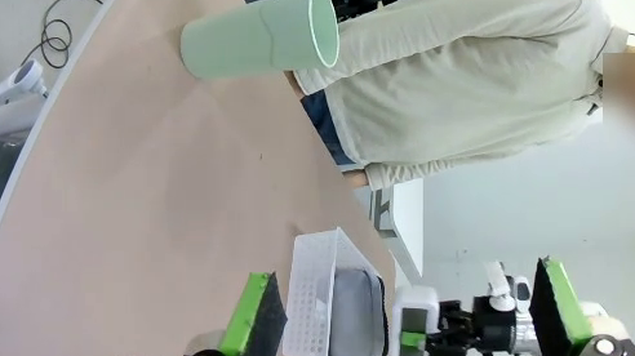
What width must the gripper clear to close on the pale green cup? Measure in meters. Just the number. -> 0.072
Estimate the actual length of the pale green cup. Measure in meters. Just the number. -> 0.171
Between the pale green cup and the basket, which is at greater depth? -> basket
